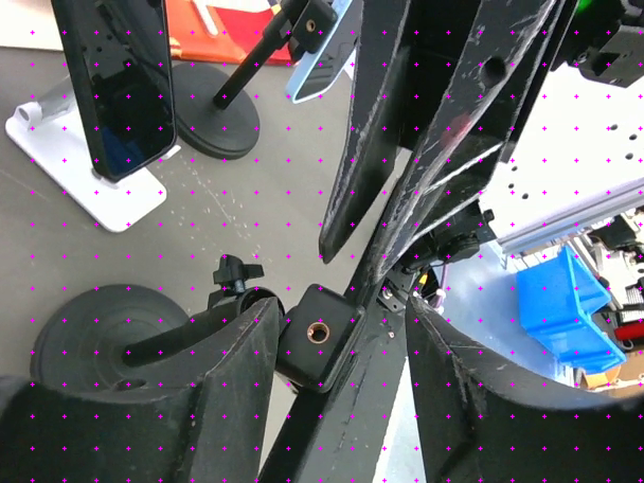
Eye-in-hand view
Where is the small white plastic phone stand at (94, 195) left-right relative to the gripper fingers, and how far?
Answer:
19 centimeters to the left
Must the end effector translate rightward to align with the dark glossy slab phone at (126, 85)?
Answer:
No
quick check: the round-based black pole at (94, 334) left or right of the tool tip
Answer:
Left
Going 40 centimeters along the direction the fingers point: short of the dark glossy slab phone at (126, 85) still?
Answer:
No
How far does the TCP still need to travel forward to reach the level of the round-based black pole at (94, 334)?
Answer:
Around 6 centimeters
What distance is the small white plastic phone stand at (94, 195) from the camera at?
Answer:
Around 32 centimeters
